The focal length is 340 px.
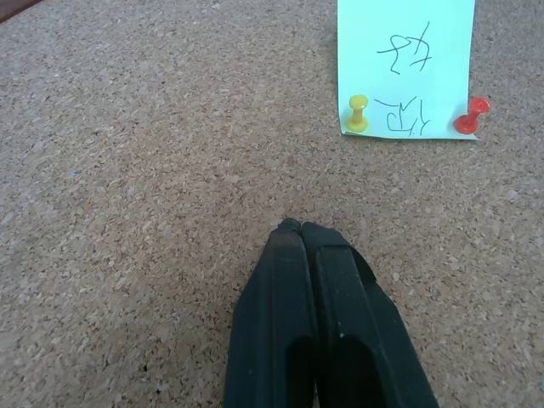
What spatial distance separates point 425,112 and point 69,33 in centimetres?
16.6

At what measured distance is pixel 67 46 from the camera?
0.153 metres

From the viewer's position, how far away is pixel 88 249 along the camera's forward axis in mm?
103

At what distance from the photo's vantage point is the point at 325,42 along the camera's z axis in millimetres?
154

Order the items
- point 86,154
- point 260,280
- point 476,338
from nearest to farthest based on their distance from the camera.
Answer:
point 260,280, point 476,338, point 86,154

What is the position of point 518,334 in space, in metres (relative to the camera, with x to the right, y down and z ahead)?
(0.068, 0.035, 0.091)

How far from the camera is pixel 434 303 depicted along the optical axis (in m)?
0.096

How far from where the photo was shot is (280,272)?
0.217ft

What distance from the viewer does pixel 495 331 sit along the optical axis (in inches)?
3.62

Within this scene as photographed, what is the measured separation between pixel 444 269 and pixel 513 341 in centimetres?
2.5

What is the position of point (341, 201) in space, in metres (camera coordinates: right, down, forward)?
(0.023, -0.002, 0.112)

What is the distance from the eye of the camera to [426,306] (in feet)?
0.313

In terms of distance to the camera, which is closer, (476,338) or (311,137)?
(476,338)

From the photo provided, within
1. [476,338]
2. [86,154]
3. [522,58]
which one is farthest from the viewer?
[522,58]

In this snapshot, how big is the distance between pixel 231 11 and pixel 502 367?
18.0 cm

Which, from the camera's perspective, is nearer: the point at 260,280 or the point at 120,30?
the point at 260,280

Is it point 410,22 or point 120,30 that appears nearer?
point 410,22

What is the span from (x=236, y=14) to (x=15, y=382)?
170 millimetres

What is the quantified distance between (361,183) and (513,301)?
0.186ft

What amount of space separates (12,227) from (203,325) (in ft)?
0.235

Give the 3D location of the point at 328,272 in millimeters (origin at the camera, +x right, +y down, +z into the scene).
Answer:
(11, 13, 67)

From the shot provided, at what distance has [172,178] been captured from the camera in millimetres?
116

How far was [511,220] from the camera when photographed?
10.9cm
